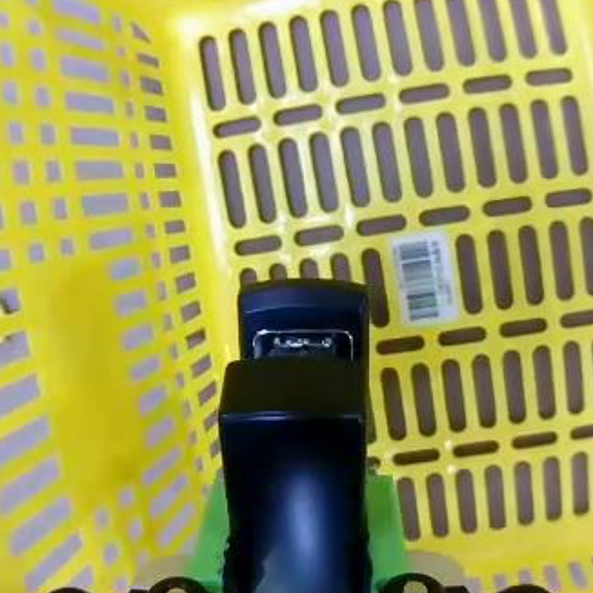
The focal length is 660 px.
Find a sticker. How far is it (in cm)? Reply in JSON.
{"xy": [421, 257], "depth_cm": 25.3}
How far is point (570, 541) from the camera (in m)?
0.265
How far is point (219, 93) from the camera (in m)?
0.252
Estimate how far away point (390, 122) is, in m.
0.244
